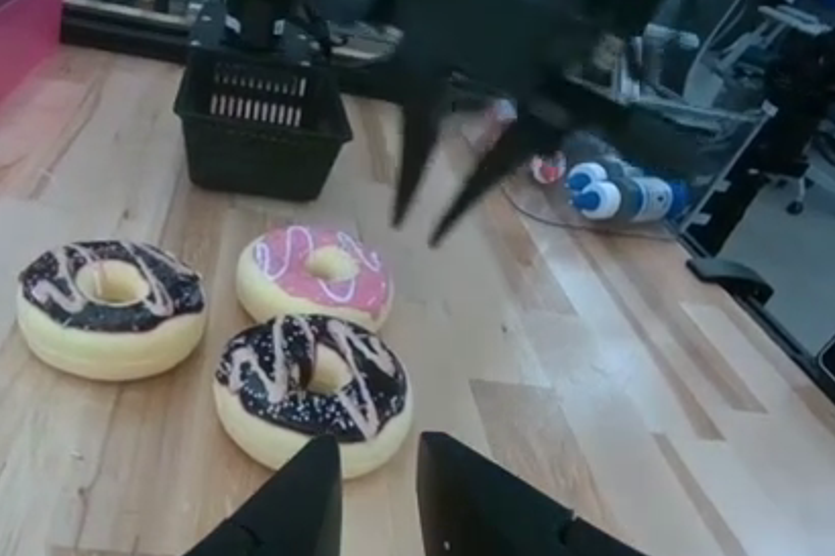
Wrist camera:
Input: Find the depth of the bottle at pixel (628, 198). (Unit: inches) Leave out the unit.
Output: 20.2
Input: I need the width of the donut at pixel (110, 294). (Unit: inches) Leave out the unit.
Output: 3.0
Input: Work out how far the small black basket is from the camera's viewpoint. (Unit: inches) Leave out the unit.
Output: 16.3
